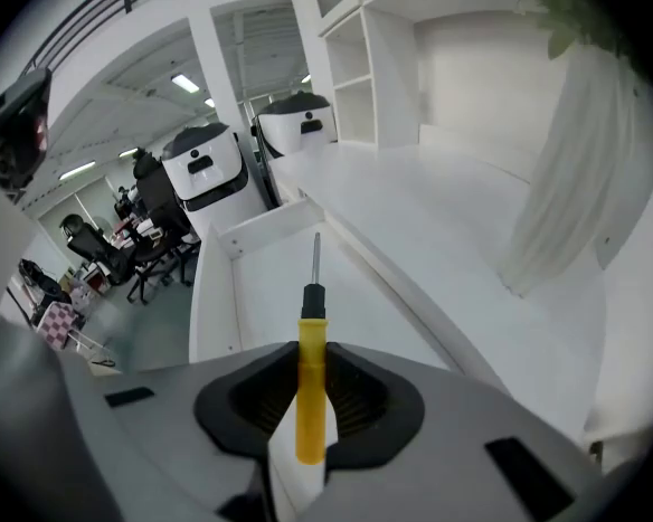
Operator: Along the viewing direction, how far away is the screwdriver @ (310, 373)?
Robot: 9.4 cm
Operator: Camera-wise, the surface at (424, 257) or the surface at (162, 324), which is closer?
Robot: the surface at (424, 257)
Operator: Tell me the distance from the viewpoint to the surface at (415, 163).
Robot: 41.4 cm
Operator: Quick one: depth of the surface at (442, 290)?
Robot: 15.2 cm
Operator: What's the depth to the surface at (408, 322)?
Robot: 24.4 cm
